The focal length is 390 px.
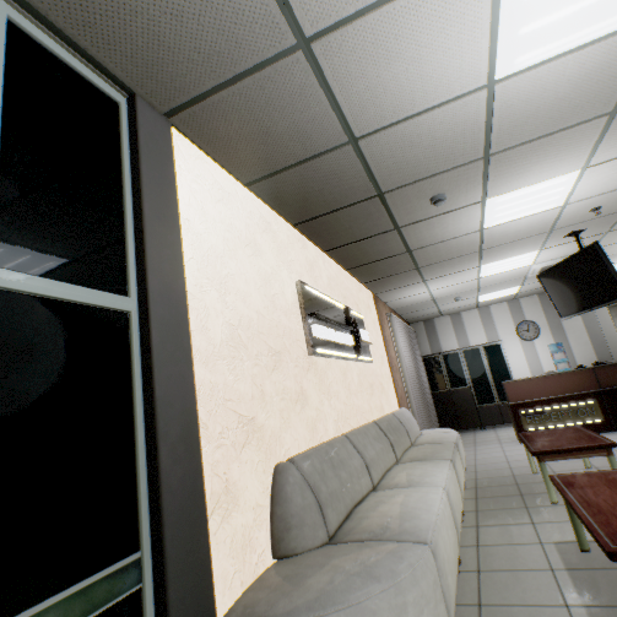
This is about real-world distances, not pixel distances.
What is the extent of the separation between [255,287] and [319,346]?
1160mm

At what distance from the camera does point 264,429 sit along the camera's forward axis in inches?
105

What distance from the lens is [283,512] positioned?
7.83ft

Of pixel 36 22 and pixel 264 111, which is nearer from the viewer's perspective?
pixel 36 22

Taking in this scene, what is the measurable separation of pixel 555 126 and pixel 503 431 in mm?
8571

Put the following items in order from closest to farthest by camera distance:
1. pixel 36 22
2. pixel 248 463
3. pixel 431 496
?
pixel 36 22
pixel 248 463
pixel 431 496

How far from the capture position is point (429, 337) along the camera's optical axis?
12195mm

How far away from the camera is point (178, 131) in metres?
2.57

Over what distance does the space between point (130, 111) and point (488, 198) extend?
3.82 meters

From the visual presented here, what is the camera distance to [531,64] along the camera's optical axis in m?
2.55

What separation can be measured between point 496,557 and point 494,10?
3880 mm

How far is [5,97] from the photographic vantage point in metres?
1.54

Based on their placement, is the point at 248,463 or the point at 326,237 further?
the point at 326,237

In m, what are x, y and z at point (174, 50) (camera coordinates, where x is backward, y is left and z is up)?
(-1.98, 0.70, 1.36)

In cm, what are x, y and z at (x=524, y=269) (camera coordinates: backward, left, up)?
(-809, -439, 82)

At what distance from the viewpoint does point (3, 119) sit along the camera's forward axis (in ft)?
4.94

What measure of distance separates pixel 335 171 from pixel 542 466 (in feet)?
12.6

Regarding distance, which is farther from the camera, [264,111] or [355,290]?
[355,290]

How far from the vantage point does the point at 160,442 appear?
176cm

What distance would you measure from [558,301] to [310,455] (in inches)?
226

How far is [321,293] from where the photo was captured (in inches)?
177

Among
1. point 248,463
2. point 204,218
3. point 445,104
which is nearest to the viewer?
point 248,463

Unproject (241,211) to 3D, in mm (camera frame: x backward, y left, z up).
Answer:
(-3168, 556, 802)
